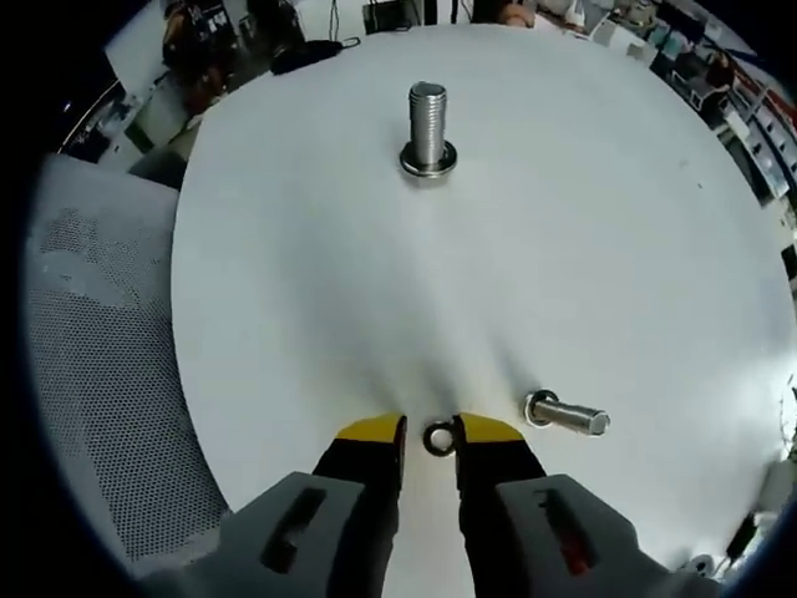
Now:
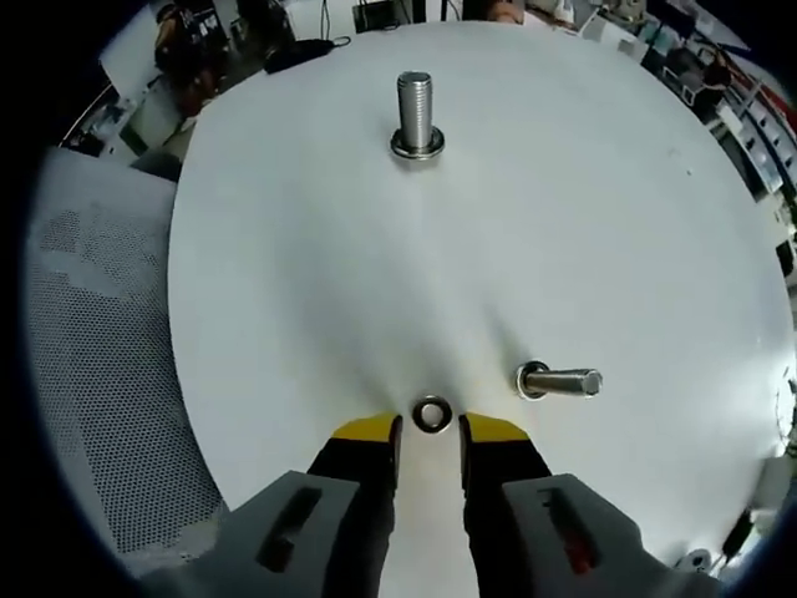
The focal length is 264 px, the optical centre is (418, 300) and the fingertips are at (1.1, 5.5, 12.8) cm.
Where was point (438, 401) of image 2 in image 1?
[447, 426]
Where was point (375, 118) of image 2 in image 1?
[384, 128]
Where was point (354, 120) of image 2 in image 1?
[361, 129]
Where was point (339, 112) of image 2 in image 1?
[346, 120]
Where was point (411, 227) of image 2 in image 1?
[420, 248]
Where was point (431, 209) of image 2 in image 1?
[441, 230]
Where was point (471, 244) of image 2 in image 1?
[481, 267]
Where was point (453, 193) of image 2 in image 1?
[464, 213]
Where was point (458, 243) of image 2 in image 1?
[469, 266]
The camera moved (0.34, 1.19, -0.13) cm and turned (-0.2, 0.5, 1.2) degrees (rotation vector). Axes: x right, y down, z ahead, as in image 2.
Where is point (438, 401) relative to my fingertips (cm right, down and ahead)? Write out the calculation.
In image 1: (447, 426)
Lens distortion: too large to triangulate
Estimated depth ~ 12.0 cm
Right of the camera ~ 0.9 cm
Down from the camera ~ 4.9 cm
From the fingertips = (right, down, depth) - fingertips = (0.9, 4.9, 12.0) - (1.1, 5.5, 12.8) = (-0.2, -0.6, -0.8) cm
Between the fingers? yes
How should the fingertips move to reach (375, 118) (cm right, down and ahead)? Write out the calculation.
In image 1: (384, 128)
Lens distortion: too large to triangulate
Estimated depth ~ 17.5 cm
Right of the camera ~ -3.5 cm
Down from the camera ~ -14.7 cm
From the fingertips = (right, down, depth) - fingertips = (-3.5, -14.7, 17.5) - (1.1, 5.5, 12.8) = (-4.6, -20.2, 4.7) cm
Between the fingers? no
